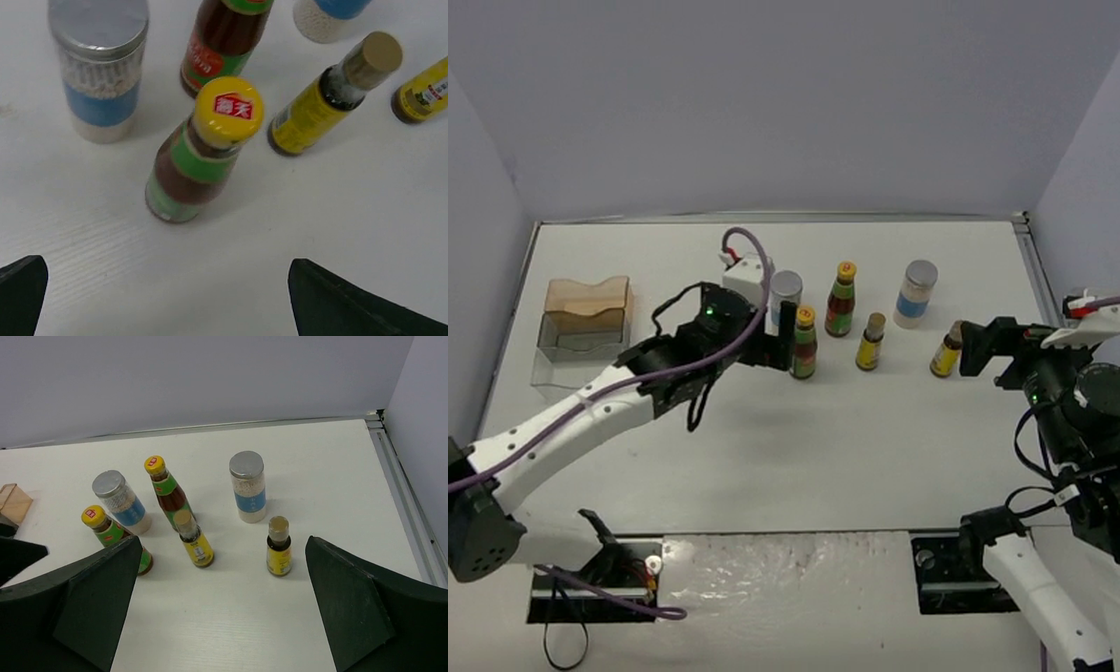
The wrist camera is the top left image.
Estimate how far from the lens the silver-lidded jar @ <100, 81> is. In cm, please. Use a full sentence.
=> The image puts the silver-lidded jar @ <100, 81> at a depth of 26 centimeters.
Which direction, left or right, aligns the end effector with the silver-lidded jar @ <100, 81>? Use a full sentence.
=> Compared with the jaws, the silver-lidded jar @ <100, 81> is off to the left.
